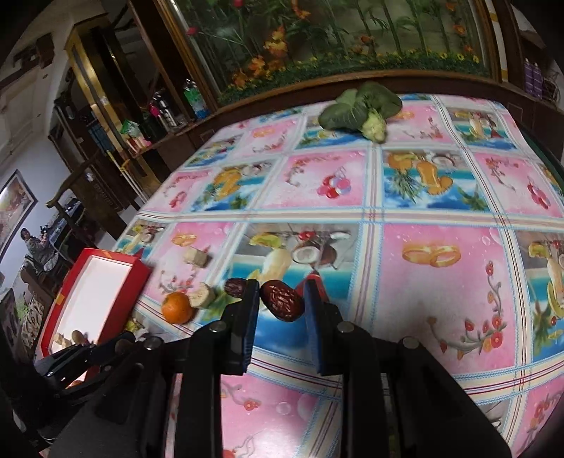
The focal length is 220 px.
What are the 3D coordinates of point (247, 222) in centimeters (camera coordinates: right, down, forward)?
(-3.8, -1.1, 25.3)

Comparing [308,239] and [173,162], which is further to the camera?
[173,162]

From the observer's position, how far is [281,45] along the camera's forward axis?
0.853 meters

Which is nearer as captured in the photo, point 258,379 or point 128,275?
point 258,379

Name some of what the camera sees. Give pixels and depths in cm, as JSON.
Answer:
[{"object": "dark date", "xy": [235, 287], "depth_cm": 17.6}, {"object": "leafy green vegetable", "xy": [362, 109], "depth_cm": 26.7}, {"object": "red date", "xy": [282, 300], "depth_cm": 10.8}]

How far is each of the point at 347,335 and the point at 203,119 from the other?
1.523 m

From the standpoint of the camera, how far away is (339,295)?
0.154 metres

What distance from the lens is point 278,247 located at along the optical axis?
0.210m

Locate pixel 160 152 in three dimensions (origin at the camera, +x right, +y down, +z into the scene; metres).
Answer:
(-0.955, -0.643, 1.465)

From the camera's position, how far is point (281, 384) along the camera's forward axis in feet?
0.399

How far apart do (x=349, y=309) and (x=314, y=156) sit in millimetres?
236

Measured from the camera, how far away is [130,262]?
261 millimetres

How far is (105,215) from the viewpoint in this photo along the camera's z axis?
91.9 centimetres

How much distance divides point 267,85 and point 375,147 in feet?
3.622

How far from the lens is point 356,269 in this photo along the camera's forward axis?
16.4 cm

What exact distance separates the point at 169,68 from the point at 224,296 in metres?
1.678

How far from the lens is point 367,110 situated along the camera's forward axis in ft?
0.875

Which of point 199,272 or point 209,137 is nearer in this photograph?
point 199,272
